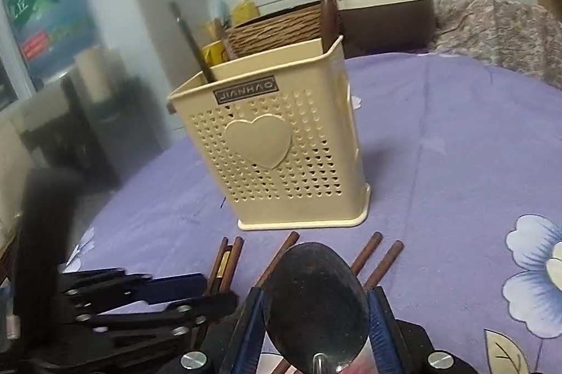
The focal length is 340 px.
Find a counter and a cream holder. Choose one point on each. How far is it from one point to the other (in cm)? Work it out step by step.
Counter: at (481, 163), depth ≈ 31.6 cm
Cream holder: at (293, 152), depth ≈ 26.4 cm
Offset across the image ≈ 18.7 cm
Depth offset = 31.6 - 26.4 = 5.2 cm
Total distance = √(offset across the image² + depth offset²) = √(18.7² + 5.2²) = 19.4 cm
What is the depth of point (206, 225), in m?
0.359
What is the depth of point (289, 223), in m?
0.318
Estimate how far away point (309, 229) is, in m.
0.312
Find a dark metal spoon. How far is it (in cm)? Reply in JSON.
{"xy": [315, 329], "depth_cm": 11.7}
